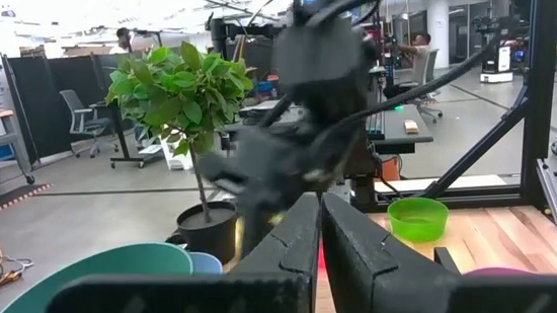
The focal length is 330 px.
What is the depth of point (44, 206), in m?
3.46
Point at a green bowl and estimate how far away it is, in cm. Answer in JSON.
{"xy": [418, 215], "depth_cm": 69.3}
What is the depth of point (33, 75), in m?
4.63
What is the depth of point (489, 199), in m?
0.73
